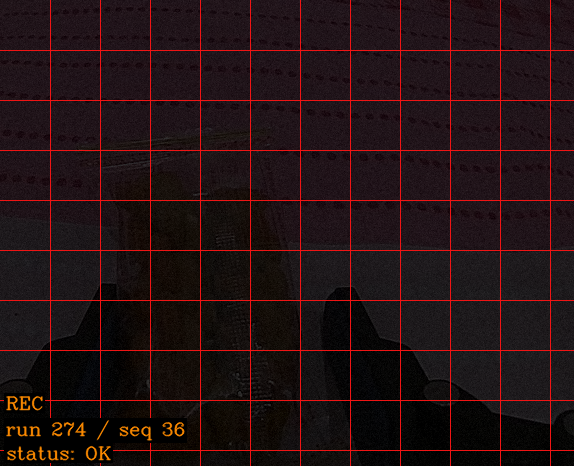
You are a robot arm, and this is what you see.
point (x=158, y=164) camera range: 12.3 cm
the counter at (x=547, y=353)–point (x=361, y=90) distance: 11.5 cm
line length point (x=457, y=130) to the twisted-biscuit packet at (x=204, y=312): 12.2 cm
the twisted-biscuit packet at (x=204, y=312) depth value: 10.3 cm
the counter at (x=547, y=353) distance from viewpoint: 13.0 cm
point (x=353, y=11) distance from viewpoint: 21.0 cm
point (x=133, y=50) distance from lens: 18.0 cm
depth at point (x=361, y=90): 18.0 cm
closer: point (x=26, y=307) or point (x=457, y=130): point (x=26, y=307)
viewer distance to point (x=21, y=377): 10.8 cm
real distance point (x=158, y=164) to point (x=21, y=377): 6.7 cm
